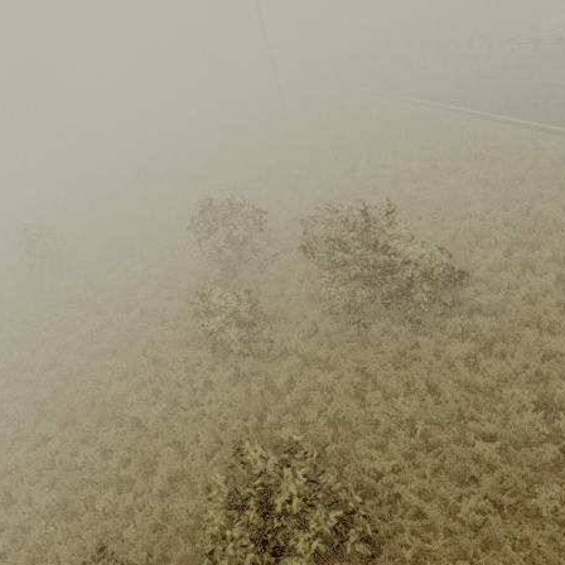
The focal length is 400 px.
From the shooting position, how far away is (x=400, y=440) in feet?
27.7

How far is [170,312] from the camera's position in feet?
47.6

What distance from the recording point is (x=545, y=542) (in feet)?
22.3

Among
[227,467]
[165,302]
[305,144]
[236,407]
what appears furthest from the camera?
[305,144]

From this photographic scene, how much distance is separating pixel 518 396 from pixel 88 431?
11.2 meters

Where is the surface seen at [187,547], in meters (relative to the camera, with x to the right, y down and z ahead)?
(-1.95, 5.45, 7.60)

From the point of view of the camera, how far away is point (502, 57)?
28.8 m

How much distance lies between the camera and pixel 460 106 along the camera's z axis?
23.9 metres

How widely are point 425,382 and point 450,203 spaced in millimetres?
8932

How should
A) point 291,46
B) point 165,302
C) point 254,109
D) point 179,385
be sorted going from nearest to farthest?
point 179,385
point 165,302
point 254,109
point 291,46

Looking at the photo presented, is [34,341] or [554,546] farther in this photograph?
[34,341]

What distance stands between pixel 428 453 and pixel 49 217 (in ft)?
108

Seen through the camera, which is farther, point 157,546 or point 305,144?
point 305,144

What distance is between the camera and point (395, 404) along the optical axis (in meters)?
9.53

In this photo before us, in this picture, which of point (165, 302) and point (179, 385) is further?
point (165, 302)

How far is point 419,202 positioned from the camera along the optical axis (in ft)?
55.1

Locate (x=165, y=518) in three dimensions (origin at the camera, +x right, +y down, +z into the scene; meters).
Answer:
(-2.67, 5.43, 8.51)

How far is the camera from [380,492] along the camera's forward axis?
7.81 metres
